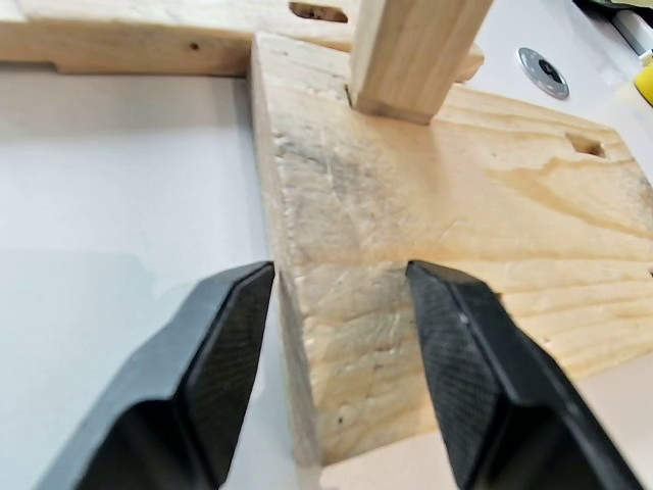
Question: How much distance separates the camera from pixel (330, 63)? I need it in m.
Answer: About 0.132 m from the camera.

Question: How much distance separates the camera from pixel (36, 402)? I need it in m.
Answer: About 0.088 m from the camera.

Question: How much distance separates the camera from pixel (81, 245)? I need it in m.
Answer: About 0.106 m from the camera.

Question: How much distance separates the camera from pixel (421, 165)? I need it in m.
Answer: About 0.129 m from the camera.

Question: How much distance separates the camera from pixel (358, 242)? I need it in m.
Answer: About 0.103 m from the camera.

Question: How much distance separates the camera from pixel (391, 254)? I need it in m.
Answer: About 0.106 m from the camera.

